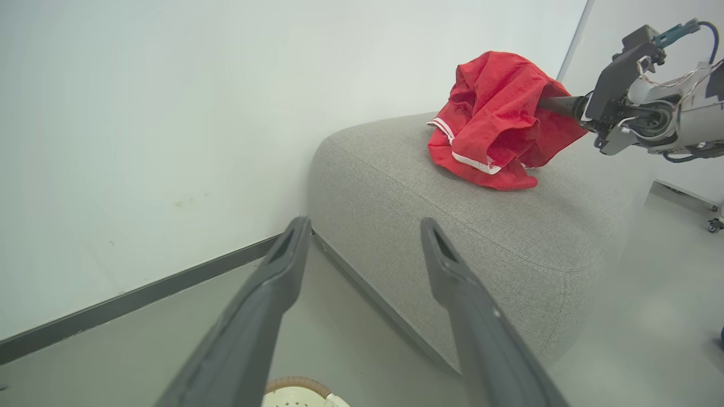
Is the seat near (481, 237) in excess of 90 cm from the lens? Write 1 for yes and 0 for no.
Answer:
0
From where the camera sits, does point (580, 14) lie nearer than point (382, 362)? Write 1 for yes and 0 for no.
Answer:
0
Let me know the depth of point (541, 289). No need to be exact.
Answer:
32 cm
